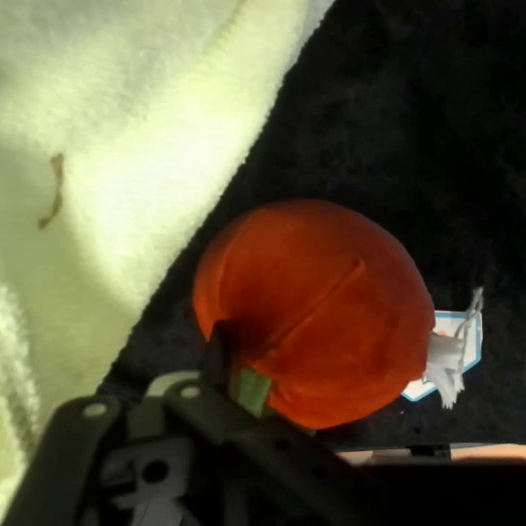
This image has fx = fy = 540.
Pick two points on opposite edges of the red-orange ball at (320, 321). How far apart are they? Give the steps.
Physical size ~ 7.4 cm
Opposite edges: (257, 209), (371, 412)
Size in the image = sqrt((371 - 257)**2 + (412 - 209)**2) = 233 px
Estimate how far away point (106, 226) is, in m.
0.137
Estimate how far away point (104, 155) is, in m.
0.128
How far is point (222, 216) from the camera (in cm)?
21.8
